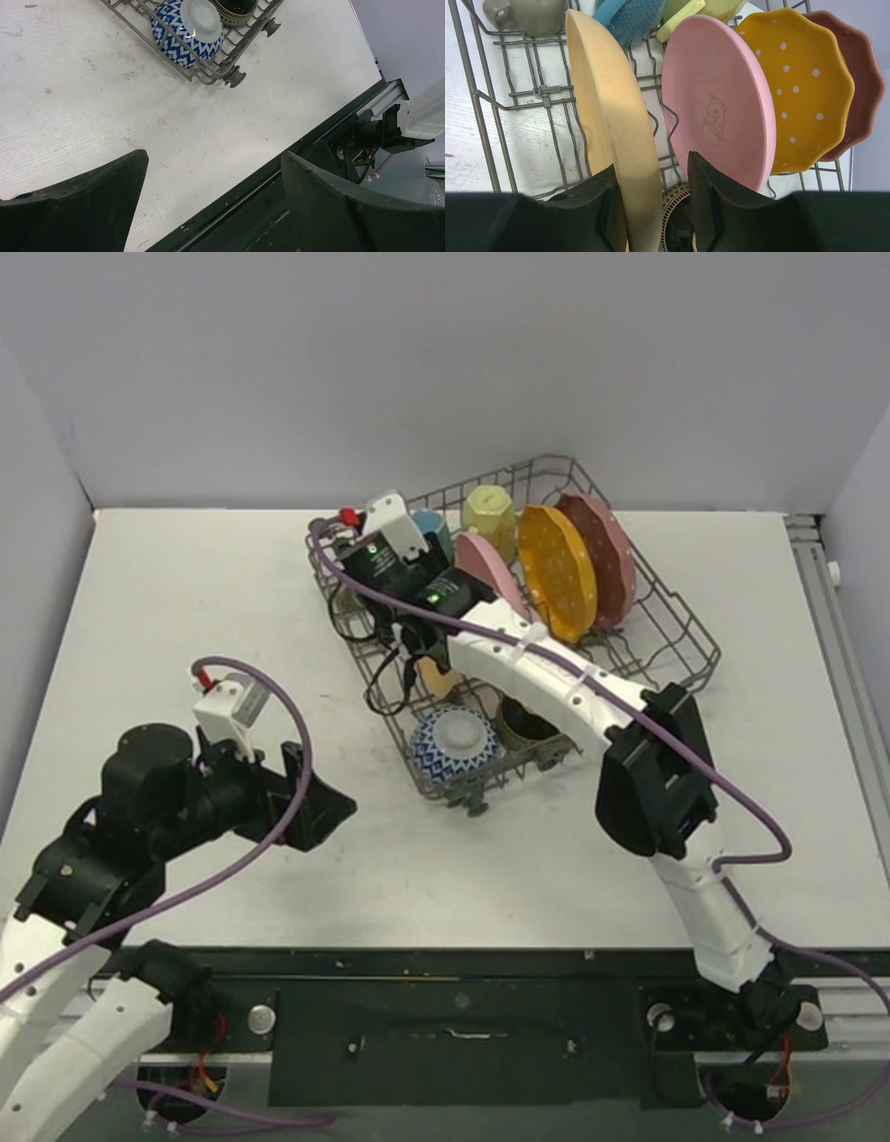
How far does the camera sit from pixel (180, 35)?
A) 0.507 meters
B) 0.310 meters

B)

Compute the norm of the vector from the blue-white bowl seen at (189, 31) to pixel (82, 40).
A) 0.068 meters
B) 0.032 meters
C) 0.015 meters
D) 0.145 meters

D)

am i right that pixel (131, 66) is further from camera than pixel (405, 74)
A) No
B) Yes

A)

